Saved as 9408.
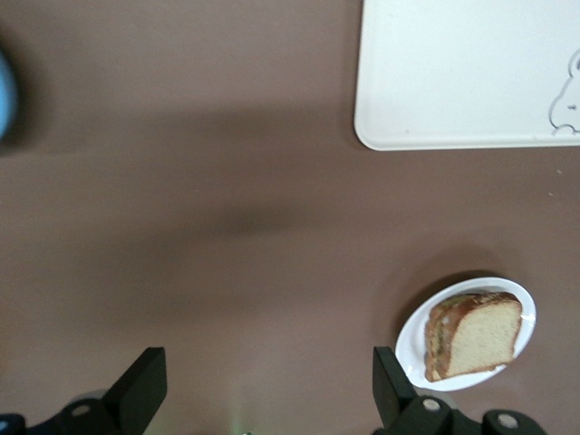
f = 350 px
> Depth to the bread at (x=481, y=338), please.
approx. 19.3 inches
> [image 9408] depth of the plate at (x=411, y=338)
approx. 20.9 inches
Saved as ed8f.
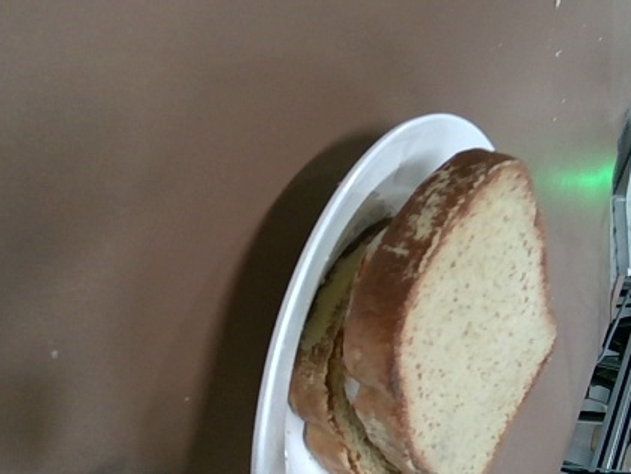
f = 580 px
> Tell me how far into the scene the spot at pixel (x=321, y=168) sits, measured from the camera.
approx. 8.8 inches
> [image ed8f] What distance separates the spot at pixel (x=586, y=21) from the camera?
approx. 20.1 inches
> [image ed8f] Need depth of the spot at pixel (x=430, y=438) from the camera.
approx. 7.9 inches
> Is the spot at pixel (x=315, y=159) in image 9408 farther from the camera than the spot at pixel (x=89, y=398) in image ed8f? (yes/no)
yes
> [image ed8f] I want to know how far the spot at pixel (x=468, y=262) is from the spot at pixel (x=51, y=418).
approx. 5.2 inches
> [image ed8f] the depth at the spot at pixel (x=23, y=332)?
approx. 5.4 inches
